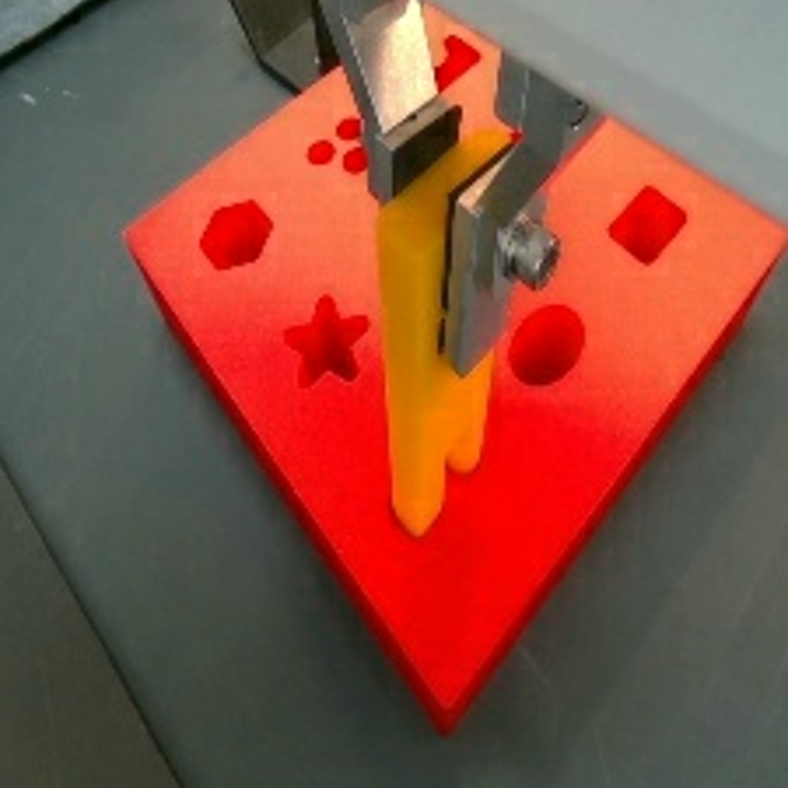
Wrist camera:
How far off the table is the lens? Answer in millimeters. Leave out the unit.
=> 238
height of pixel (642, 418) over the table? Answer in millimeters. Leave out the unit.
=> 49
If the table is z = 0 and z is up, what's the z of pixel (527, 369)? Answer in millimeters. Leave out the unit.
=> 24
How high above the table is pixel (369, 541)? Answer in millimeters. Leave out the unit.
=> 47
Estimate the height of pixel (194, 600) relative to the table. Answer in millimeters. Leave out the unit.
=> 0
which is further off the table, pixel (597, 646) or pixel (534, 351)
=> pixel (534, 351)
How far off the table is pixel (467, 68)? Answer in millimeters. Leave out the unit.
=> 46
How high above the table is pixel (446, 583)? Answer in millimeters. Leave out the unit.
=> 47
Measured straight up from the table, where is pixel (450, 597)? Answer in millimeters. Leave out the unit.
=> 48
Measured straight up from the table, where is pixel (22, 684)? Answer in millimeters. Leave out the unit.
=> 30
